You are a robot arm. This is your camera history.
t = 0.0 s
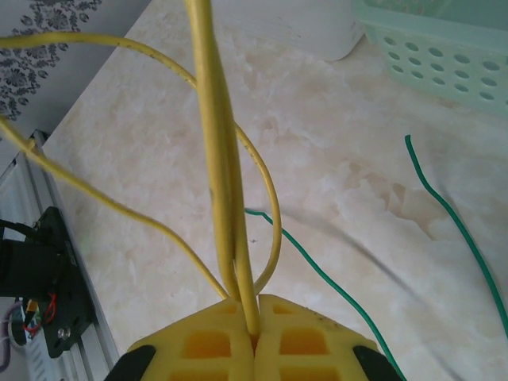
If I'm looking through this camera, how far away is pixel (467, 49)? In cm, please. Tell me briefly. Approximately 14.5 cm.
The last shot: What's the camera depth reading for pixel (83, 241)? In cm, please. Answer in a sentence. Its depth is about 38.6 cm.
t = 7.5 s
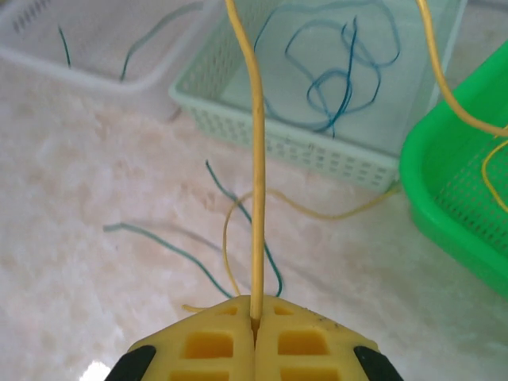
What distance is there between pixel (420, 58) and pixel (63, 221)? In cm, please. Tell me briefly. Looks like 49.3 cm.
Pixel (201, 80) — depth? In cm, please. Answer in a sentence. It's about 36.6 cm away.
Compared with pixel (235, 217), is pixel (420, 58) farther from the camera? yes
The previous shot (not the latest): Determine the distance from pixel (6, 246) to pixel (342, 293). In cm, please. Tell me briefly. About 34.7 cm, straight-line.
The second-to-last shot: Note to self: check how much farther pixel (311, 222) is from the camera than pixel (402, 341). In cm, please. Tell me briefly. Estimated 5.4 cm.
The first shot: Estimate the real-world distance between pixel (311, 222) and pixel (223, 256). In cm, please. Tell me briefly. Straight line: 18.0 cm.
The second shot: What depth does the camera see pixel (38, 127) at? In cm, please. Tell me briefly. Looks like 44.0 cm.
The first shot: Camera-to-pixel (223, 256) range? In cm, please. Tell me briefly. Approximately 6.9 cm.
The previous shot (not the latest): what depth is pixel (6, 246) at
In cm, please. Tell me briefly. Depth: 33.1 cm.
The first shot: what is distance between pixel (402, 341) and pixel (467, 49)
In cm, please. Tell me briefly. Somewhere around 16.5 cm.
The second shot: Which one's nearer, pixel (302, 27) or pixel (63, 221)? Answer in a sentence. Pixel (63, 221) is closest.
